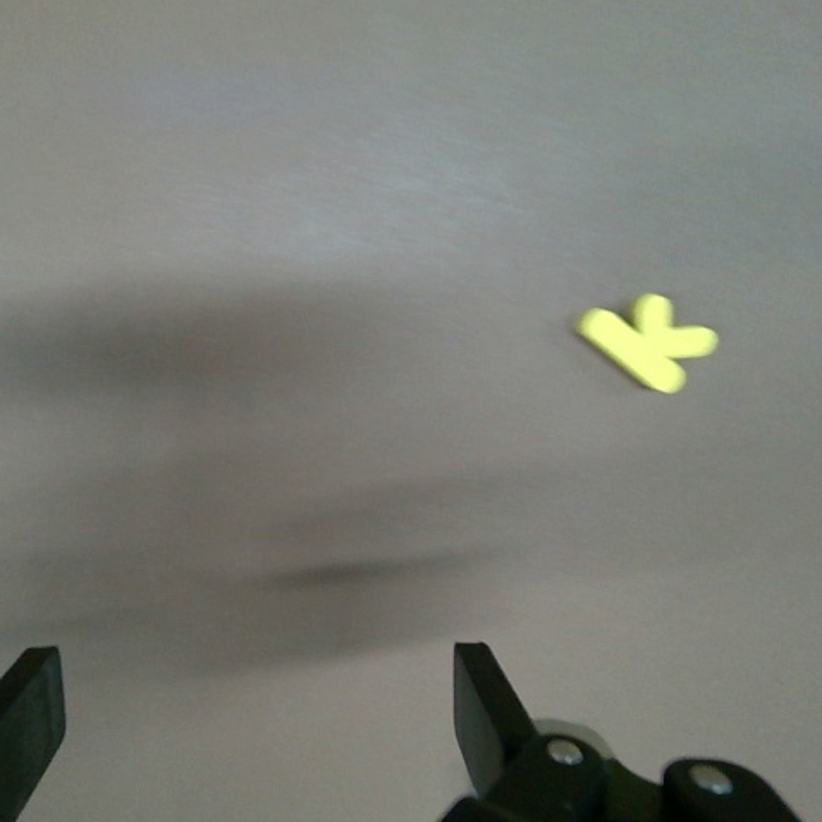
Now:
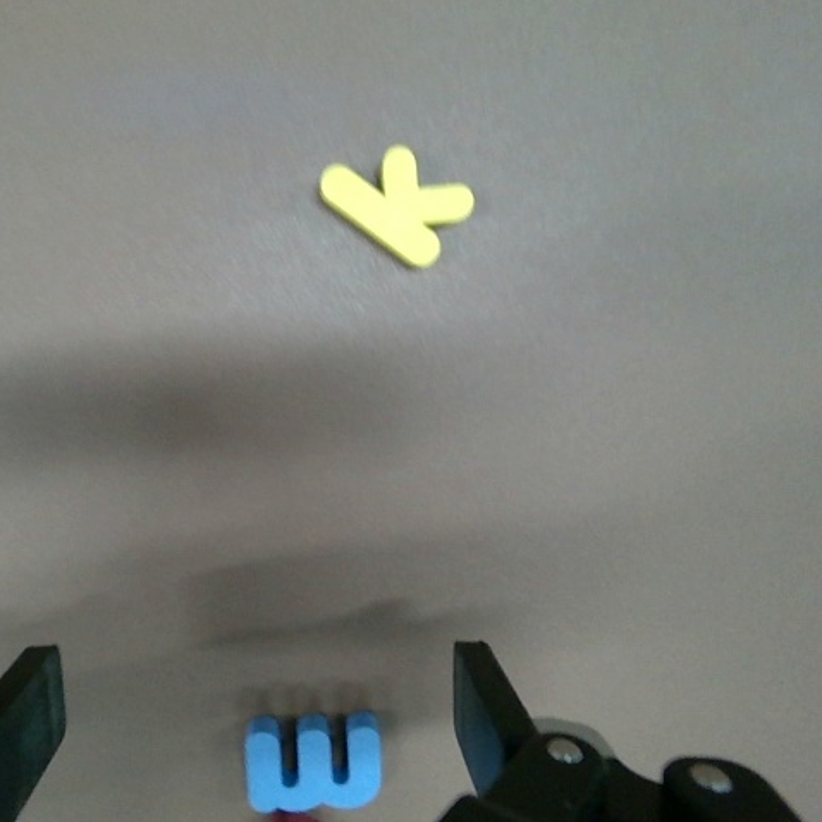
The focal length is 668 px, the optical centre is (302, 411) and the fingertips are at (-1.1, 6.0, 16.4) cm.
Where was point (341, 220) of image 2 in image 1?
[594, 350]
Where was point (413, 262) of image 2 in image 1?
[662, 391]
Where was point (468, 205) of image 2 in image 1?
[713, 344]
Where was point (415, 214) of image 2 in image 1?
[668, 352]
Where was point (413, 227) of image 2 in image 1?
[665, 363]
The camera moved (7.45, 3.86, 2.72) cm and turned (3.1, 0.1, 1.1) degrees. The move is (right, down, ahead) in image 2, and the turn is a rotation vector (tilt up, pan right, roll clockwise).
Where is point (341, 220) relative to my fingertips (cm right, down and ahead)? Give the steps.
In image 1: (594, 350)
Lens distortion: small
Corrected for the turn = (594, 350) rotated by (-3.1, -0.1, -1.1) degrees = (591, 381)
Shift in x = 591 - 341 = 250 px
Pixels from centre = 591 - 302 = 289 px
Depth = (focal length · move right - pixels from centre · move ahead) / shift = (668 · 7.45 - 289 · 2.72) / 250 = (4976.6 - 786.08) / 250 = 4190.52 / 250 = 16.8 cm
Right of the camera = (x - centre x) · depth / focal length = (341 - 302) · 16.8 / 668 = 1.0 cm
Down from the camera = (y - centre y) · depth / focal length = (220 - 411) · 16.8 / 668 = -4.8 cm
Offset = (right, down, depth) - fingertips = (1.0, -4.8, 16.8) - (-1.1, 6.0, 16.4) = (2.1, -10.8, 0.4) cm
If I closed now, would that point be between the fingertips? no
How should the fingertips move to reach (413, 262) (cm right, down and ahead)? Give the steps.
In image 1: (662, 391)
Lens distortion: small
Corrected for the turn = (662, 391) rotated by (-3.1, -0.1, -1.1) degrees = (660, 420)
Shift in x = 660 - 413 = 247 px
Pixels from centre = 660 - 302 = 358 px
Depth = (focal length · move right - pixels from centre · move ahead) / shift = (668 · 7.45 - 358 · 2.72) / 247 = (4976.6 - 973.76) / 247 = 4002.84 / 247 = 16.2 cm
Right of the camera = (x - centre x) · depth / focal length = (413 - 302) · 16.2 / 668 = 2.7 cm
Down from the camera = (y - centre y) · depth / focal length = (262 - 411) · 16.2 / 668 = -3.6 cm
Offset = (right, down, depth) - fingertips = (2.7, -3.6, 16.2) - (-1.1, 6.0, 16.4) = (3.8, -9.6, -0.2) cm
If I closed now, would that point be between the fingertips? no
